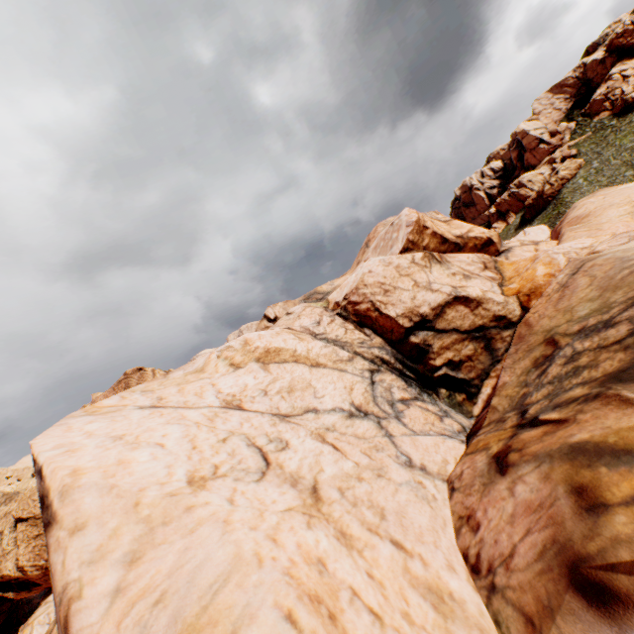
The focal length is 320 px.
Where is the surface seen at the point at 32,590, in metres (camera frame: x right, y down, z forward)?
(-40.21, 38.67, 44.75)

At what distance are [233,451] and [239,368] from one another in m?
5.02

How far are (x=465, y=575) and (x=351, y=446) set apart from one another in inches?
169

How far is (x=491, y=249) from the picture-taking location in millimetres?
20031

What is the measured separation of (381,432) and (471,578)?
517 centimetres

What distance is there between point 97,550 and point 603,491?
7933mm

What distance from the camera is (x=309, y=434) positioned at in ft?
32.4

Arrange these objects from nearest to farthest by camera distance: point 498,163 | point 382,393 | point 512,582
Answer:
point 512,582, point 382,393, point 498,163

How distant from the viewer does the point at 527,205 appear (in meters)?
59.8

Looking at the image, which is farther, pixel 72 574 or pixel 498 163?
pixel 498 163

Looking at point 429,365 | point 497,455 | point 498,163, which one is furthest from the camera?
point 498,163

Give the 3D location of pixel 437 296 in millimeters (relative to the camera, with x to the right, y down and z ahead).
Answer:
(5642, -952, 14859)

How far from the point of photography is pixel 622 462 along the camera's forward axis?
488cm

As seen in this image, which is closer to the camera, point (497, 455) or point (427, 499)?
point (497, 455)

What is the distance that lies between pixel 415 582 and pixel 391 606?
0.86 m

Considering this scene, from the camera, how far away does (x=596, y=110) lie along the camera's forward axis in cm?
5903

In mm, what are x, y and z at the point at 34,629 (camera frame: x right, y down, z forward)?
(-34907, 38575, 39125)

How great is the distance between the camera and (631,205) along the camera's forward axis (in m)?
18.0

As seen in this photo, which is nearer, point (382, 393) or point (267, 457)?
point (267, 457)

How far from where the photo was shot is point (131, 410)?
931cm

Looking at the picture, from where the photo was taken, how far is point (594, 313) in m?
8.81

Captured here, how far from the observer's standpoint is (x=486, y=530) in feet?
20.7

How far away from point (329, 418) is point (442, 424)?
4635 mm
